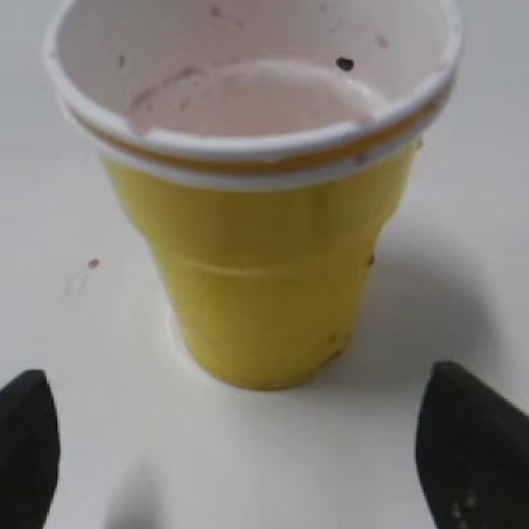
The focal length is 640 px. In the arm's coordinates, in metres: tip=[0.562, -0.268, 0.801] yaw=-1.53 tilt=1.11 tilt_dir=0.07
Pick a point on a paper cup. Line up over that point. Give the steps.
Paper cup: pixel (255, 194)
Spot straight below the gripper: (248, 486)
Gap right in the image ≈ 0.005 m
Gap up in the image ≈ 0.017 m
Image right, in the arm's axes = (cos(yaw), sin(yaw)) = (cos(-1.53), sin(-1.53)) = (0.041, -0.999)
Image up, in the arm's axes = (-sin(yaw), cos(yaw)) = (0.999, 0.041)
Move = gap right * image right + gap up * image up = 0.005 * (0.041, -0.999) + 0.017 * (0.999, 0.041) = (0.017, -0.004) m
Goal = tip + move = (0.562, -0.268) + (0.017, -0.004) = (0.579, -0.272) m
Length of the move = sqrt(0.017^2 + (-0.004)^2) = 0.017 m
Lined up before the move (within 0.02 m)? 0.017 < 0.02, so yes
